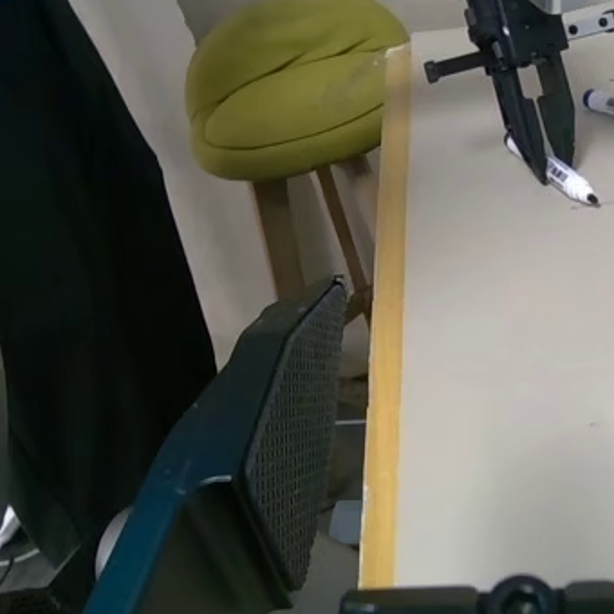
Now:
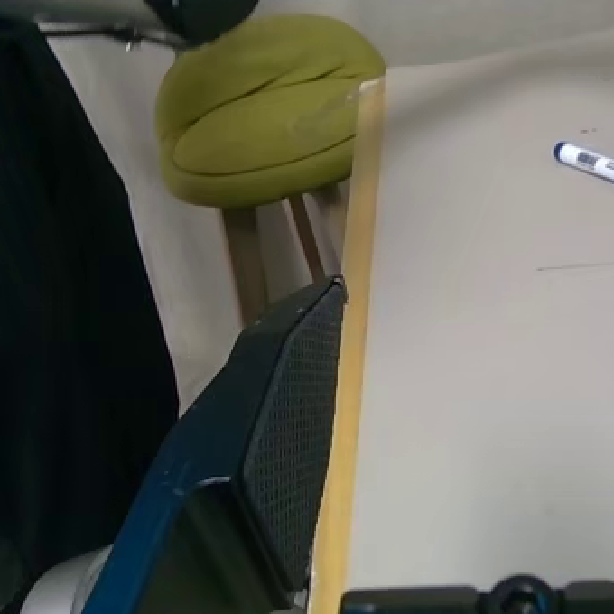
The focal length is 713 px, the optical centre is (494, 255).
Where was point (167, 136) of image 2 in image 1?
[197, 114]
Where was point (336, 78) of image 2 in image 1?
[362, 51]
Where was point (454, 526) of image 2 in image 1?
[499, 440]
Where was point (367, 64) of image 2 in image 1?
[392, 35]
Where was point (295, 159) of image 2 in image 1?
[323, 130]
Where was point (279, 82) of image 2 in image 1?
[304, 56]
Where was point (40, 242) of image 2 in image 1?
[82, 211]
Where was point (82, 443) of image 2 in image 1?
[130, 406]
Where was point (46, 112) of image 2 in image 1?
[82, 83]
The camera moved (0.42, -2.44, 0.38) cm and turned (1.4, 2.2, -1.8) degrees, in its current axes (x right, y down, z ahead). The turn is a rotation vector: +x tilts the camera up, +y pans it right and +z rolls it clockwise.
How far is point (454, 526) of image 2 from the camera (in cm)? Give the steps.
Same point in image 1: (499, 440)
Lens distortion: small
Corrected for the turn = (499, 440) rotated by (-1.4, -2.2, 1.8) degrees = (465, 458)
Shift in y = 458 − 526 = -68 px
Pixels from centre = 458 − 255 = 203 px
Depth = (focal length × move down − pixels from centre × move ahead) ÷ shift = (713 × (-2.44) − 203 × 0.38) ÷ (-68) = (-1739.72 − 77.14) ÷ (-68) = -1816.86 ÷ (-68) = 26.7 cm
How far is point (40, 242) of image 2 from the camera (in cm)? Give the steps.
Same point in image 1: (82, 211)
Lens distortion: too large to triangulate
Depth ≈ 58.6 cm
